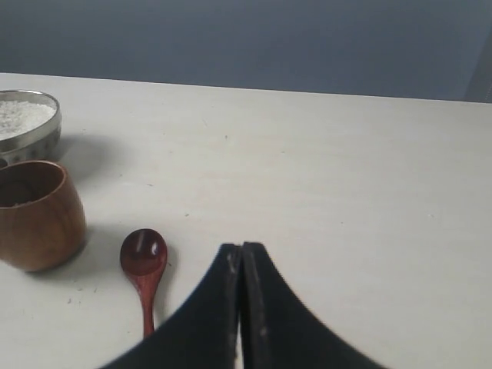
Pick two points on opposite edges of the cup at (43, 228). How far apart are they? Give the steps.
Physical size ≈ 9.5 cm
Opposite edges: (43, 161), (43, 270)
Size in pixels = 270 − 161 = 109 px
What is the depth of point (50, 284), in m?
0.32
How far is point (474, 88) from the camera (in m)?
0.93
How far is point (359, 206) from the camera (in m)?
0.42
